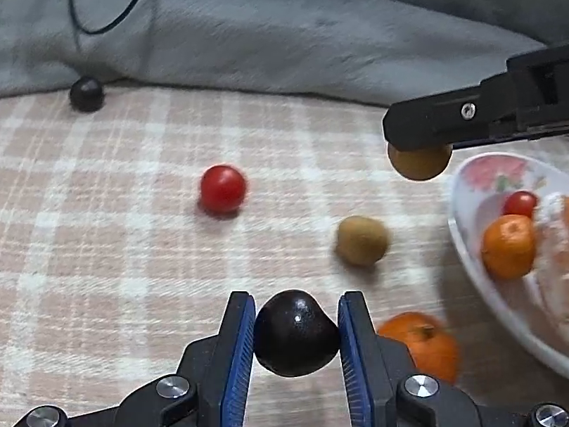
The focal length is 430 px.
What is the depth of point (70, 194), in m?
0.206
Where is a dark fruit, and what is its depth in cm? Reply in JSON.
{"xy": [295, 336], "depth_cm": 10.9}
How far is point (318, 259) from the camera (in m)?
0.218
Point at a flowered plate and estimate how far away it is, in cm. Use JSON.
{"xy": [490, 178], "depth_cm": 26.4}
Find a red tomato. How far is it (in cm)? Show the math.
Pixel: (221, 184)
Edges: (223, 164), (223, 213)
Apparent size = 213 − 164 = 49 px
True size ≈ 2.5 cm
Distance from the camera = focal length × true size ÷ apparent size = 430 × 2.5 ÷ 49 = 21.9 cm
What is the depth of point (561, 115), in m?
0.084
